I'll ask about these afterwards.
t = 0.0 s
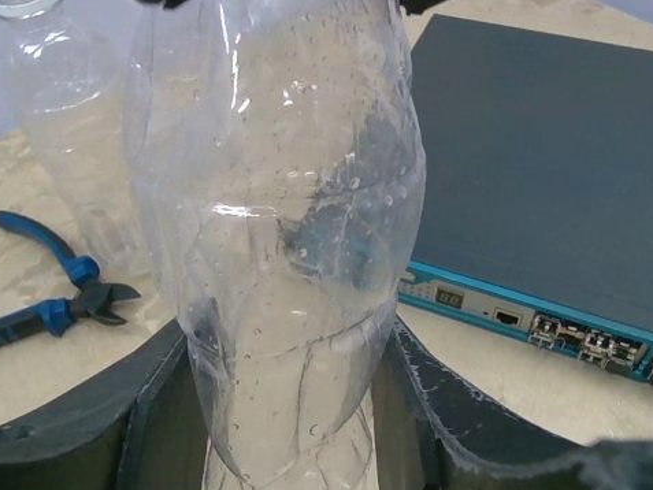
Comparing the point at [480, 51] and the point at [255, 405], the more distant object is the point at [480, 51].
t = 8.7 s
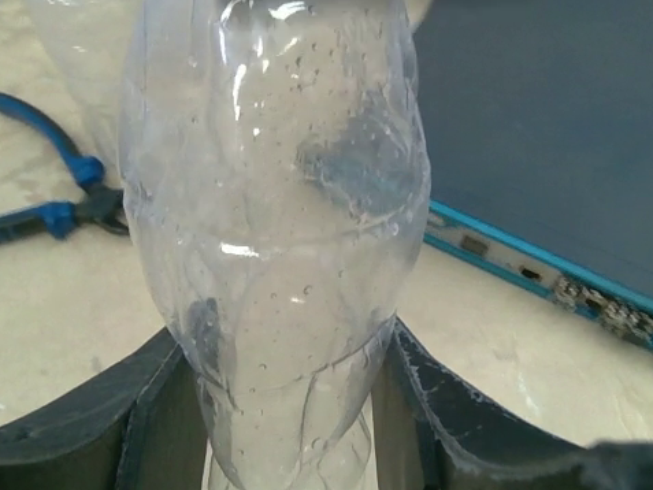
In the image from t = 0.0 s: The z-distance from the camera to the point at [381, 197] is 9.8 cm.
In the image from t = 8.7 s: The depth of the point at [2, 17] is 45.5 cm.
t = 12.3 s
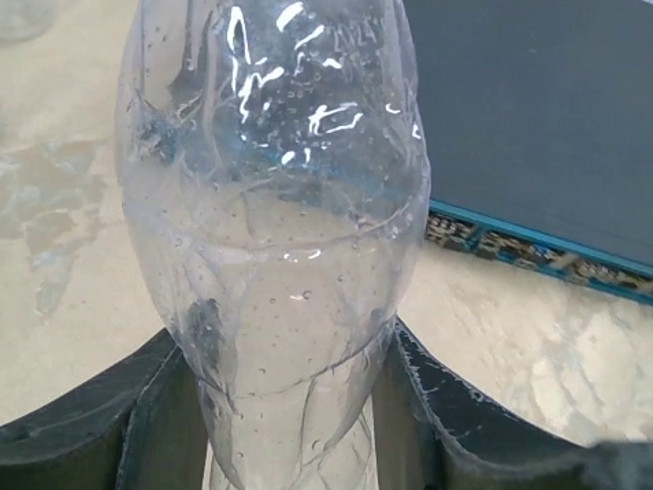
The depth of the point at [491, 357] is 38.0 cm.
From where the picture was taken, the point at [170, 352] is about 11.1 cm away.
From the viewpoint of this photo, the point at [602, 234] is 39.1 cm away.
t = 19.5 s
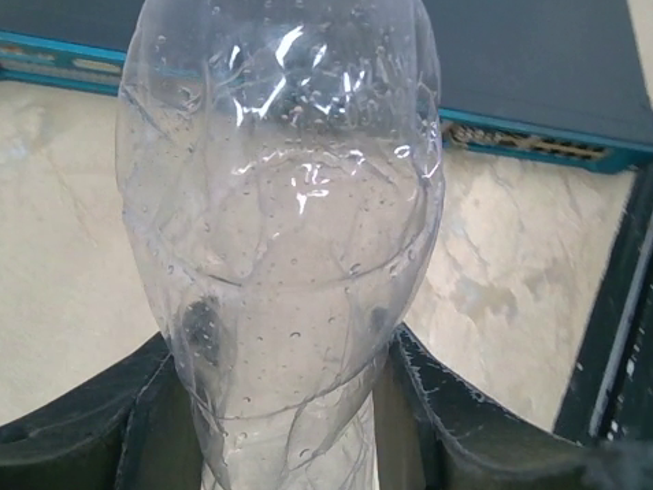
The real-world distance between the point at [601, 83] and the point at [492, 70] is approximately 9.2 cm.
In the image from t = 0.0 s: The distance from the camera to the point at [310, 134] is 9.0 cm.
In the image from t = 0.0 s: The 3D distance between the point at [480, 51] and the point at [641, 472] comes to 50.9 cm.
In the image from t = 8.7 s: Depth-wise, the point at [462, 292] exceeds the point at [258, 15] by 27.8 cm.
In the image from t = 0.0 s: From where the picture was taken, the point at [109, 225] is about 37.2 cm away.
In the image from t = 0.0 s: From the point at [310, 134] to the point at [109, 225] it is 31.2 cm.
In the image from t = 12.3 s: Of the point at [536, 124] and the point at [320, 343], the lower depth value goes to the point at [320, 343].
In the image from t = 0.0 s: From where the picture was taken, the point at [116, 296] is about 38.7 cm away.
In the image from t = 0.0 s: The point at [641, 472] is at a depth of 3.3 cm.
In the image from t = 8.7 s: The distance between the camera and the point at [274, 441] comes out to 10.4 cm.
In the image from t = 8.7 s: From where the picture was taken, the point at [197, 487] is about 12.6 cm away.
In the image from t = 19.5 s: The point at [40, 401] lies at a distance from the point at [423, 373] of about 25.0 cm.
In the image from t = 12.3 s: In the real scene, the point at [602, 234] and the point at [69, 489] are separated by 39.3 cm, point to point.
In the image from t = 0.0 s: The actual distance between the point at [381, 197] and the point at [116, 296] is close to 32.6 cm.
